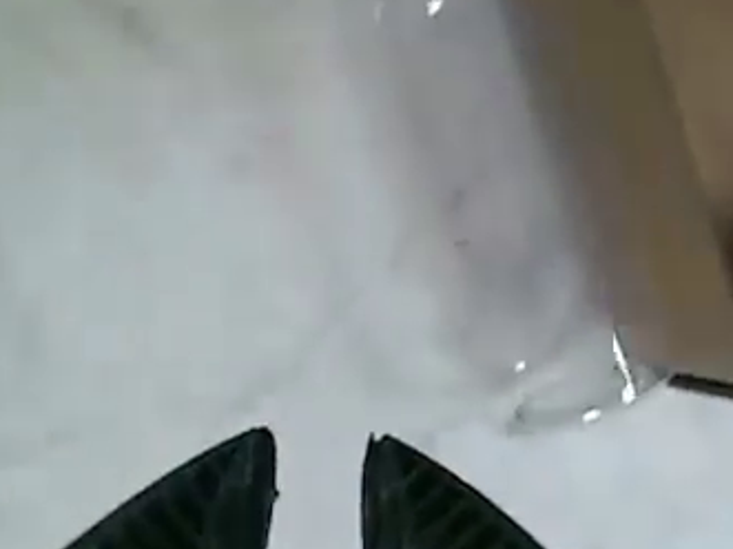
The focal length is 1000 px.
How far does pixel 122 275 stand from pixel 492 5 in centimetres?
10.5

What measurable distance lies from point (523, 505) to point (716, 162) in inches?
3.98

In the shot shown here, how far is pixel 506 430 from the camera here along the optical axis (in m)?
0.231

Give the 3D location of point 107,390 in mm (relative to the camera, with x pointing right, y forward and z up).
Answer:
(-55, 209, -25)

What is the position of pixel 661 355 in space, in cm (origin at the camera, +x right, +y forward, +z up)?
(6.8, 23.0, -1.9)

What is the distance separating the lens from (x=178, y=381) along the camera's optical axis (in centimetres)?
21.3

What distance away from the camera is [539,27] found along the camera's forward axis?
9.19 inches

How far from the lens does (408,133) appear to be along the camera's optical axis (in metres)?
0.230

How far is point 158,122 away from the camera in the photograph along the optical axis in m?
0.216

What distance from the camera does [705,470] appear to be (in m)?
0.244

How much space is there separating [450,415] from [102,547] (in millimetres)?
129

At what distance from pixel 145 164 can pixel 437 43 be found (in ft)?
0.237

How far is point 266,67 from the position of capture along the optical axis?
0.732 feet

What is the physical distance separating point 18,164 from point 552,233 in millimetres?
120

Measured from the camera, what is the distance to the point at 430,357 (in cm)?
22.8

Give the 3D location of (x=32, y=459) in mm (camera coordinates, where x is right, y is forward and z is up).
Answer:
(-69, 204, -38)

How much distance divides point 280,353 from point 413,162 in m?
0.053

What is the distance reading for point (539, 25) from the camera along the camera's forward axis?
23.3 cm
